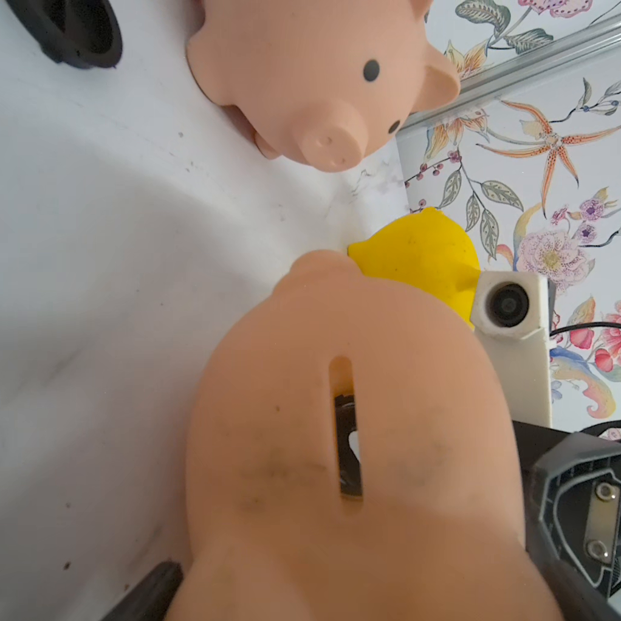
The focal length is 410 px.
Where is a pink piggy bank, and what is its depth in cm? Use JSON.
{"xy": [325, 69], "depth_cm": 16.2}
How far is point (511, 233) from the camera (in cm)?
76.3
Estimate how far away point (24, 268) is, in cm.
9.8
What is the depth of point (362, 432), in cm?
8.5
